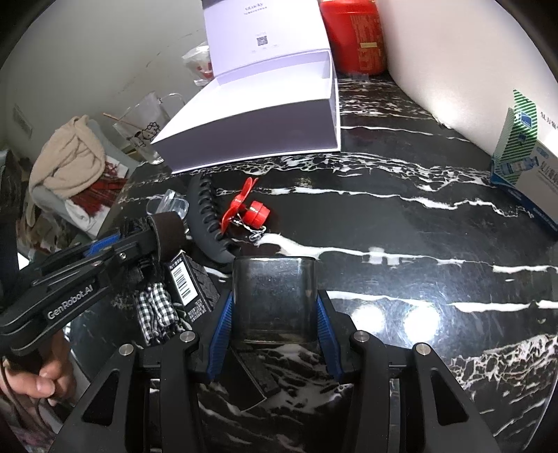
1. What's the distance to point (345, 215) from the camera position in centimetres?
Roughly 15.5 cm from the viewpoint.
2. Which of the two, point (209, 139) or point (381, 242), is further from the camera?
The farther one is point (209, 139).
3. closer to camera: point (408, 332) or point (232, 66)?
Point (408, 332), by the look of it.
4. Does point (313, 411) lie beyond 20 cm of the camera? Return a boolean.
False
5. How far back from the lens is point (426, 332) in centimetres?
Depth: 9.7 cm.
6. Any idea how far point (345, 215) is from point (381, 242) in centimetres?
3.5 cm
